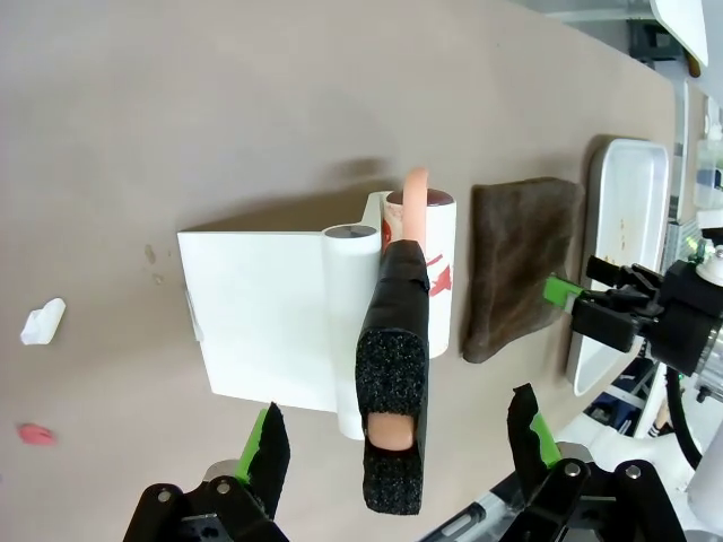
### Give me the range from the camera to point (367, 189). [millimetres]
265 millimetres

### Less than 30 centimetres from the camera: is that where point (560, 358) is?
no

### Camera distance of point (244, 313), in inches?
8.3 inches

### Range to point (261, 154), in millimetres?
220 millimetres

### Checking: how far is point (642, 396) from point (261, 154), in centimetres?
228.3 centimetres

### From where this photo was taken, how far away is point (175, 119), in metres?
0.188 metres

